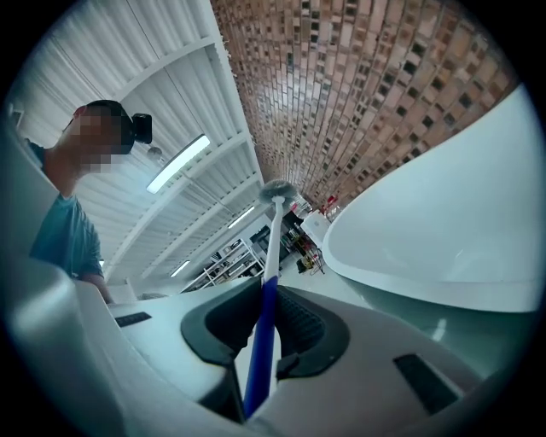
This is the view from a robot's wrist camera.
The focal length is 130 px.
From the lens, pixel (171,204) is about 8.2 ft away.
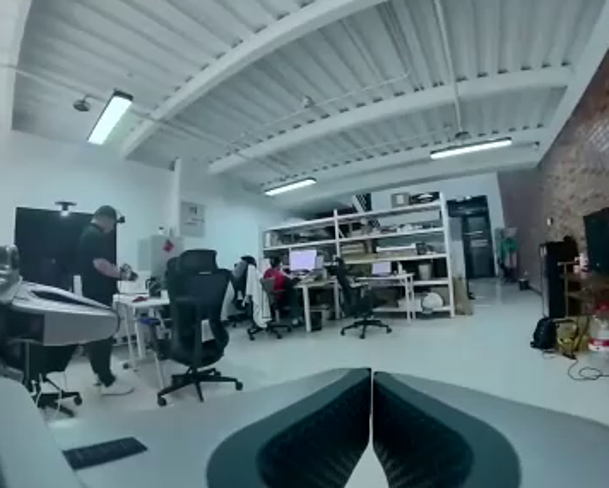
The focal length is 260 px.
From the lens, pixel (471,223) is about 18.2 ft away.
